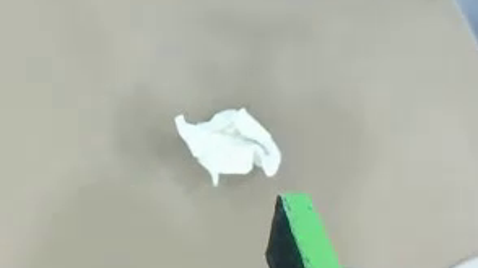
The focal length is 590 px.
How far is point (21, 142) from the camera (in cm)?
51.0
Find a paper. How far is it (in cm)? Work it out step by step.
Pixel: (226, 145)
Edge pixels: (190, 152), (271, 138)
Apparent span = sqrt((271 - 190)^2 + (152 - 138)^2) = 82 px
Physical span: about 6.8 cm
Depth = focal length * physical span / apparent span = 590 * 6.8 / 82 = 48.9 cm
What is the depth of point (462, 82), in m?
0.471
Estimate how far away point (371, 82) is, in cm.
47.9
